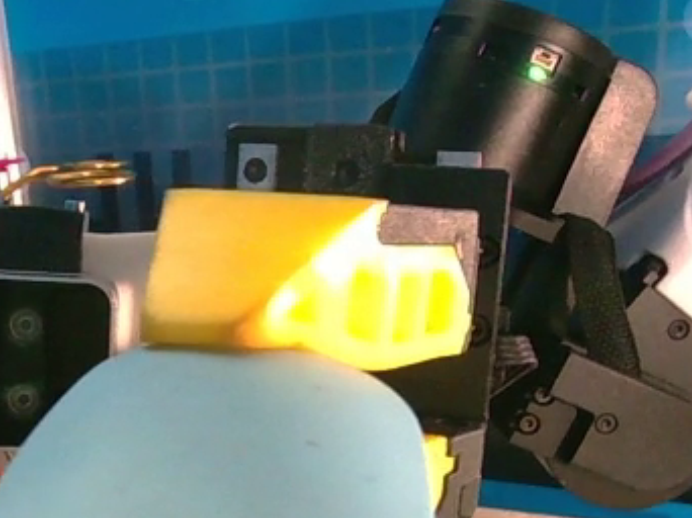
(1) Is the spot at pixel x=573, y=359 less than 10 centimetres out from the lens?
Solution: No
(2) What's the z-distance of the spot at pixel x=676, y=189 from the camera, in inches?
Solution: 10.5 inches
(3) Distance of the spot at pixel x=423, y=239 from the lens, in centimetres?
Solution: 12.7 centimetres
